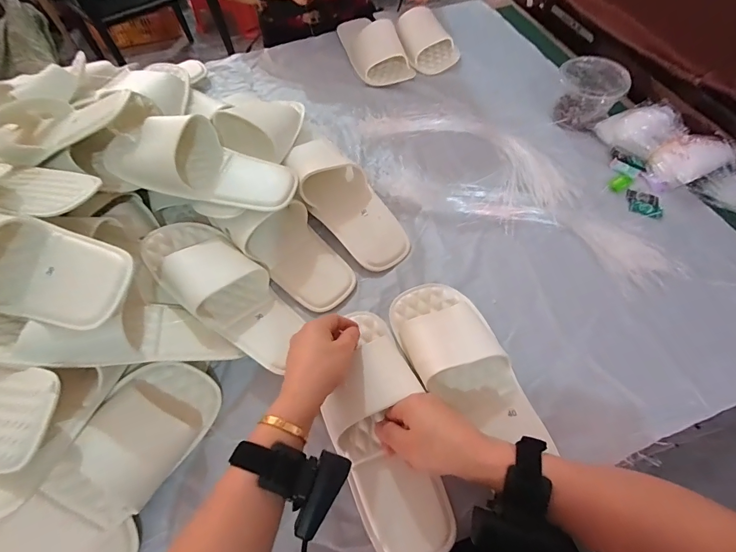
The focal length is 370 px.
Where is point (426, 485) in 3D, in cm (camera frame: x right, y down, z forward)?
(6.4, 22.7, 39.8)

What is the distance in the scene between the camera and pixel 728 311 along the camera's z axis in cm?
49.0

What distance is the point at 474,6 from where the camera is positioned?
896 millimetres

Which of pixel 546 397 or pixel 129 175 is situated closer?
pixel 546 397

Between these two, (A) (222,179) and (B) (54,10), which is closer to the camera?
(A) (222,179)

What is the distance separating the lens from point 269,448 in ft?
1.013

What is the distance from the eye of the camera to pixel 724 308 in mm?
492

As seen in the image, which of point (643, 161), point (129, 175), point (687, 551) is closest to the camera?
point (687, 551)

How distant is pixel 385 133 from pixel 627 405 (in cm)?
54.8

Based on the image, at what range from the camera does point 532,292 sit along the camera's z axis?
20.04 inches

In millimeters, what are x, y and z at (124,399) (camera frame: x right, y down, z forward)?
(-266, 135, 407)

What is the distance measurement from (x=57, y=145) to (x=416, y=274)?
0.519 m

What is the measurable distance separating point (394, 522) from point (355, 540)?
47 millimetres

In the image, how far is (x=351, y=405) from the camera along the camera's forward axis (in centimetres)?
40.6

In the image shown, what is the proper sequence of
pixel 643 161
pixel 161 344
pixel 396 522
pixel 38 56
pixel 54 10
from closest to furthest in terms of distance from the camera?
pixel 396 522 < pixel 161 344 < pixel 643 161 < pixel 38 56 < pixel 54 10

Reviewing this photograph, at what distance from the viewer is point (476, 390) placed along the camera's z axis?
0.435m

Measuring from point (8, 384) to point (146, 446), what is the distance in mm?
136

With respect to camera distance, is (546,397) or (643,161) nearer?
(546,397)

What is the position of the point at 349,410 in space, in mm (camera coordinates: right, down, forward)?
(-21, 147, 403)

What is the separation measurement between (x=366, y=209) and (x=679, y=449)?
3.672 feet

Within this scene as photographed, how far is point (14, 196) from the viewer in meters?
0.440

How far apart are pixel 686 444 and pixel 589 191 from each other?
2.946 feet

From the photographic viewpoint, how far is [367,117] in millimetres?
679
